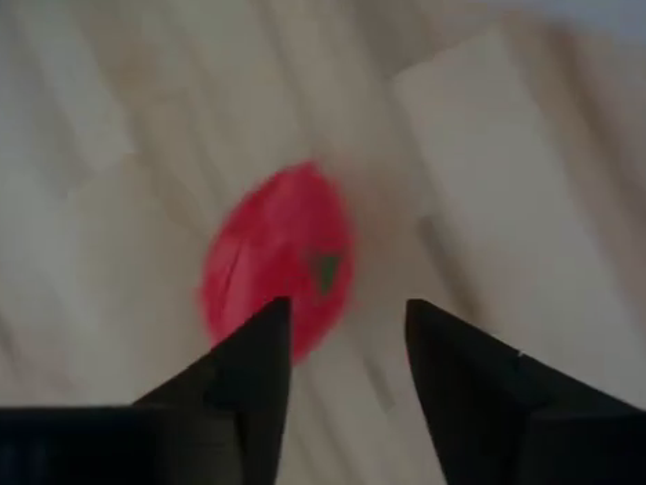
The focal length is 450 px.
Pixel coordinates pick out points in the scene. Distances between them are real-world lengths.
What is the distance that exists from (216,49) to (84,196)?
0.077 m

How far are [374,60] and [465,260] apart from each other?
0.078 metres

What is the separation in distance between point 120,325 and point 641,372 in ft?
0.621

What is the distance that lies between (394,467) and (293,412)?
42 mm

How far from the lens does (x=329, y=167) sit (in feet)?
0.533

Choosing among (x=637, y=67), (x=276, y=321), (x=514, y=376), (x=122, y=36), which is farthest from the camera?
(x=122, y=36)

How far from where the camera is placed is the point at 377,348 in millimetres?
163

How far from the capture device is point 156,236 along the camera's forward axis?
171 millimetres

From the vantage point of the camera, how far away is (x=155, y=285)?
0.172m

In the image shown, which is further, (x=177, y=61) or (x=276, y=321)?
(x=177, y=61)

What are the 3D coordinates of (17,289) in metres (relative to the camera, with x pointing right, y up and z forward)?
(-0.126, -0.019, 0.179)

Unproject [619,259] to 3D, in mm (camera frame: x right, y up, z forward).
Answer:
(100, -6, 151)

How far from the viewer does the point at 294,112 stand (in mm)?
163

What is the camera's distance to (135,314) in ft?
0.568

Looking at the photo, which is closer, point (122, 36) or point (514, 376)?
point (514, 376)

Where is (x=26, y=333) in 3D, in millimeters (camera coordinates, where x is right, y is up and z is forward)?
(-122, -37, 179)

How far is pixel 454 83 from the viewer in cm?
15.6

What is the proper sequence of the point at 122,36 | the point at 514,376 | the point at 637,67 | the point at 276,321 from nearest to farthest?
the point at 514,376 < the point at 276,321 < the point at 637,67 < the point at 122,36

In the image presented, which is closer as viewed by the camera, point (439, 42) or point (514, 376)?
point (514, 376)

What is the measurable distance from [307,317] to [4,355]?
0.463 ft

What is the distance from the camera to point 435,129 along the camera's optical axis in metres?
0.157

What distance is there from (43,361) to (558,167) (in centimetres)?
20.9

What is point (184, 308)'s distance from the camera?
17.1 cm
